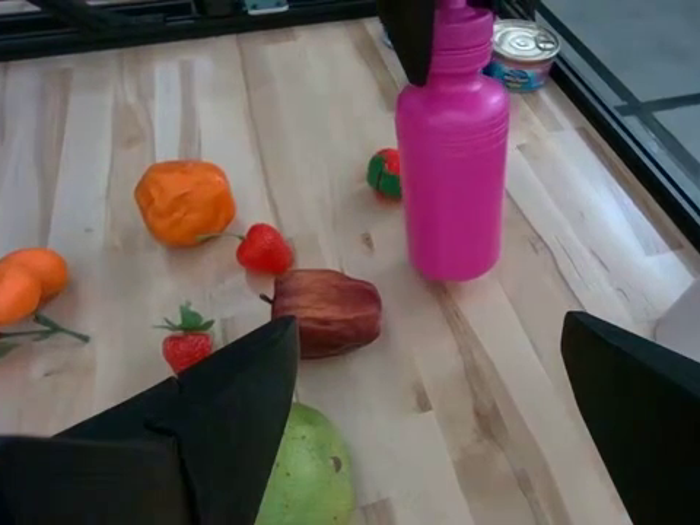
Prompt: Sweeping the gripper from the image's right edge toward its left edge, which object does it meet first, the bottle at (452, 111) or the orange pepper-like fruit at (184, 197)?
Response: The bottle

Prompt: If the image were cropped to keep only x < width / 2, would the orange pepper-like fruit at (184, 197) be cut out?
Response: No

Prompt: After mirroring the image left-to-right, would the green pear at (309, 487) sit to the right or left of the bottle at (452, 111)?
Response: Right

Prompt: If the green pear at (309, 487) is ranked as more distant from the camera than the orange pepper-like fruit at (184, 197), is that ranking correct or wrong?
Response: Wrong

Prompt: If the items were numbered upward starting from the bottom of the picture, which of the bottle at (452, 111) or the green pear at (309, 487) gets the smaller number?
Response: The green pear

